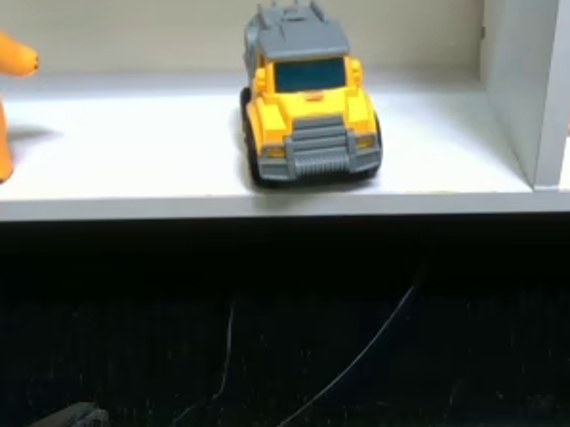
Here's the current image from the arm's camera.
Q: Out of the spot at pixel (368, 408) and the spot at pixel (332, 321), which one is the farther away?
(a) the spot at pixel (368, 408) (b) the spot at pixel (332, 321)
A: b
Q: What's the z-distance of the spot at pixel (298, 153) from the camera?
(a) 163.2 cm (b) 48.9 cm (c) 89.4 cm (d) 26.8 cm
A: d
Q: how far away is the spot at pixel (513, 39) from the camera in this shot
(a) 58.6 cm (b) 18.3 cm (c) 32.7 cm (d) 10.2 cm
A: c
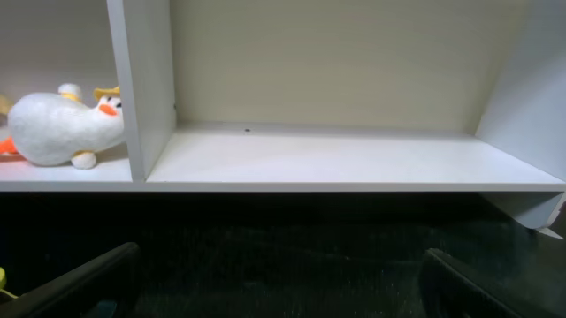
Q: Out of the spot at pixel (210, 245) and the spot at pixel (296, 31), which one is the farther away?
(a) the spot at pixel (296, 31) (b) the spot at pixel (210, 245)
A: a
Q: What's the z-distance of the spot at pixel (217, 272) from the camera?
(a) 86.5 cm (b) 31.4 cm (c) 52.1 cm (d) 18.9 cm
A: b
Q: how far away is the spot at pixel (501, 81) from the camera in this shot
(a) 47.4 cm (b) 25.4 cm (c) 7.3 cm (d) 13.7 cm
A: a
